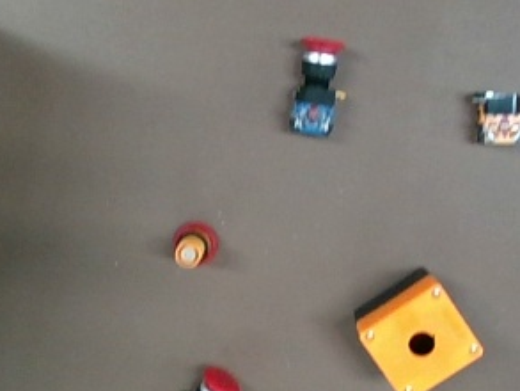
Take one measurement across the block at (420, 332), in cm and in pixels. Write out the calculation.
Physical size ~ 7.9 cm
Edge pixels: (376, 362), (457, 308)
Size in the image = sqrt((457 - 376)**2 + (362 - 308)**2) = 97 px
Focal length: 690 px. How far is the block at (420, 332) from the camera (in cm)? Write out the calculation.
Distance from the camera = focal length * physical size / size in the image = 690 * 7.9 / 97 = 56.2 cm
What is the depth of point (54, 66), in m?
0.582
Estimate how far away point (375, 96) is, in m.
0.591
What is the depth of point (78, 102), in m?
0.587
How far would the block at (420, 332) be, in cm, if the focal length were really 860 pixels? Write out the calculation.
Distance from the camera = focal length * physical size / size in the image = 860 * 7.9 / 97 = 70.0 cm
